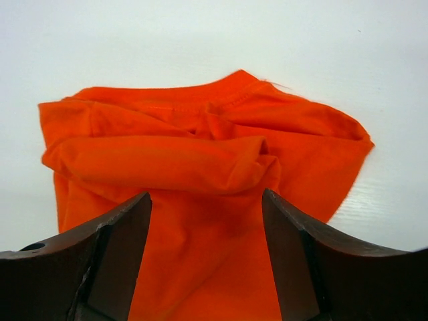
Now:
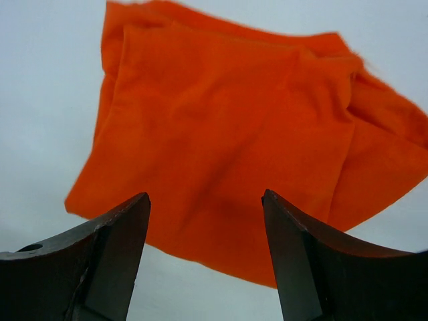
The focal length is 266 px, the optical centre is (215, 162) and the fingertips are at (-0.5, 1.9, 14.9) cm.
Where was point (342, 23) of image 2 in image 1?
[254, 57]
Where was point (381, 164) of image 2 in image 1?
[322, 166]
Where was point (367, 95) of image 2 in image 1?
[285, 109]
